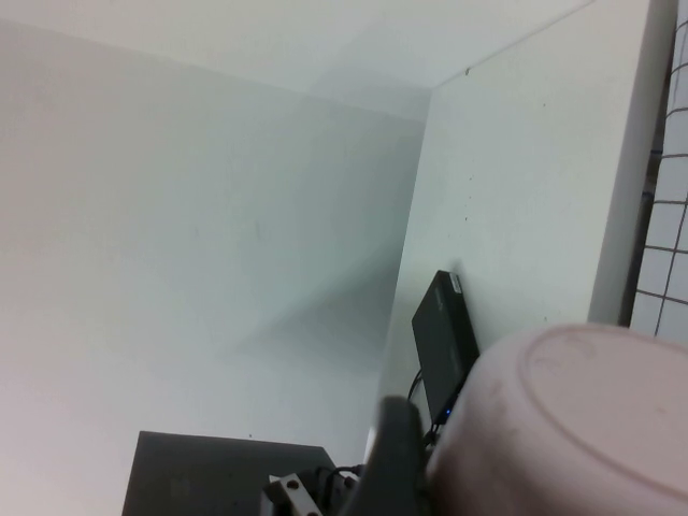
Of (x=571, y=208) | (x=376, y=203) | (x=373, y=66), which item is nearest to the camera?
(x=571, y=208)

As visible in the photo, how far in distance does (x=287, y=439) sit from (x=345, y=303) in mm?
244

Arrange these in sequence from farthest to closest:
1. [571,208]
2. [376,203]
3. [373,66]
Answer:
[376,203], [373,66], [571,208]

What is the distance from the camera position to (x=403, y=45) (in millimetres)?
788

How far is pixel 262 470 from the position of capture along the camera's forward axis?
0.842 m

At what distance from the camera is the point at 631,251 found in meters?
0.556

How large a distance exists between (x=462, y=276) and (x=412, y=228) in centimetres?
21.6

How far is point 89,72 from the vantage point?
885 mm

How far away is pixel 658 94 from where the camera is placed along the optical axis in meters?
0.537

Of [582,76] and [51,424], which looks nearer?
[582,76]

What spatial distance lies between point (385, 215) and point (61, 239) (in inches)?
18.92

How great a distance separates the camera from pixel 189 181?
0.947 metres

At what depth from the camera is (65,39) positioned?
2.853ft

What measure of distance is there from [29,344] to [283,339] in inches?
14.45

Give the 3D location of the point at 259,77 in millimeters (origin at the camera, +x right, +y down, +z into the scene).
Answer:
(-108, -270, 935)

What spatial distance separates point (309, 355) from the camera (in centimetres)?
104.9

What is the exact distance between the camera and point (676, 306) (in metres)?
0.477

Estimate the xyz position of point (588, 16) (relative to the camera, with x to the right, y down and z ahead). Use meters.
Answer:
(0.239, -0.236, 0.619)

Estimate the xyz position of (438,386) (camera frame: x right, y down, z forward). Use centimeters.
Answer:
(11.2, 13.1, 70.6)

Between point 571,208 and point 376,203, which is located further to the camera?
point 376,203

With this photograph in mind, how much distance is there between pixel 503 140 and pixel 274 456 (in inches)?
19.71

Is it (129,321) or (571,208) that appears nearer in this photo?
(571,208)

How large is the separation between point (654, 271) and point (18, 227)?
0.791 meters
